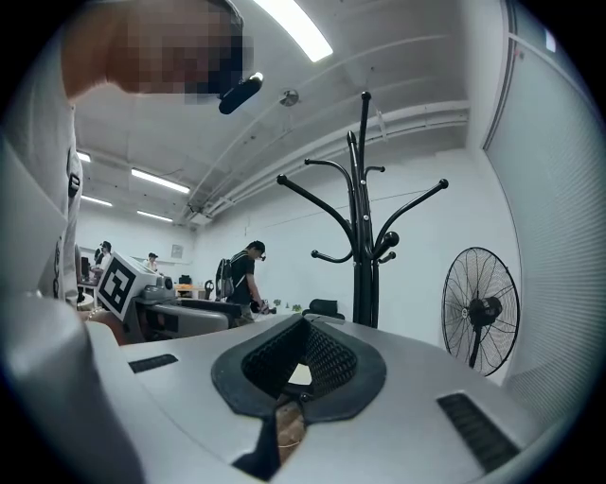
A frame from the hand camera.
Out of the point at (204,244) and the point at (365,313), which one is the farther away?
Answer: the point at (204,244)
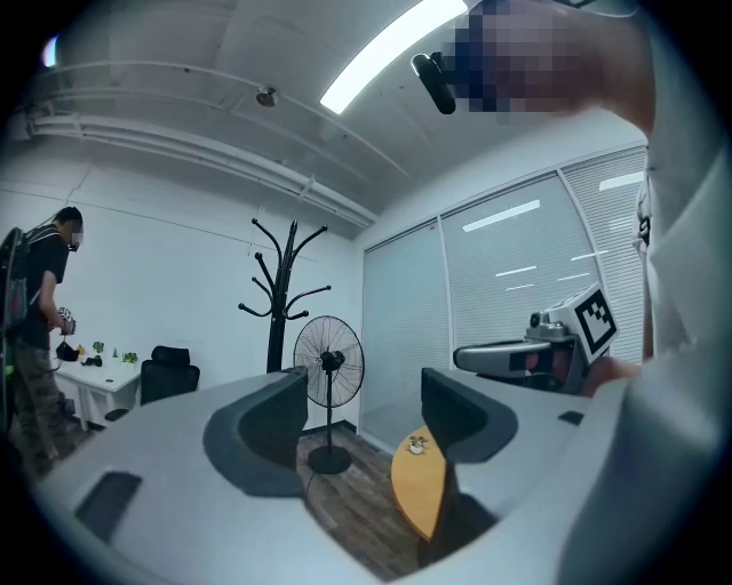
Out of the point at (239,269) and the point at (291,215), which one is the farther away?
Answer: the point at (291,215)
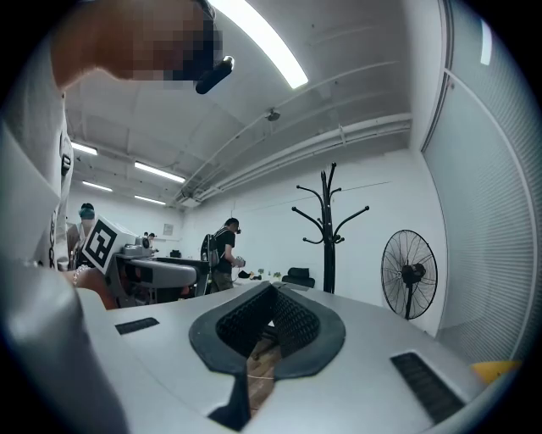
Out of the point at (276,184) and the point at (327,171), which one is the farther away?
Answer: the point at (276,184)
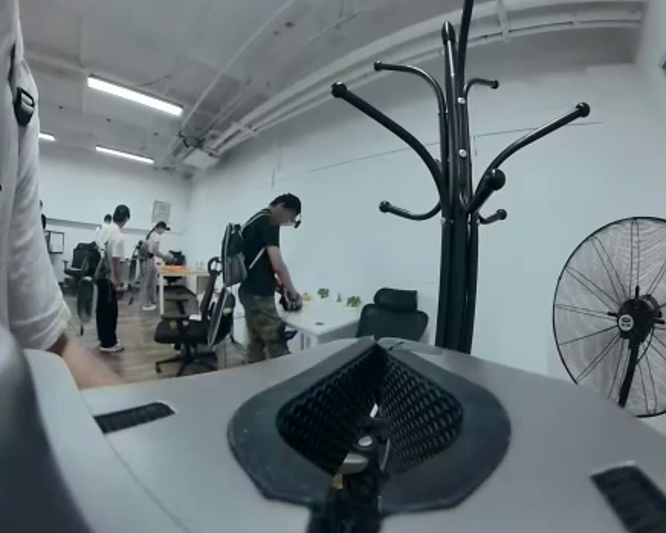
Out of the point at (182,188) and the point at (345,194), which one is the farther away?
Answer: the point at (182,188)
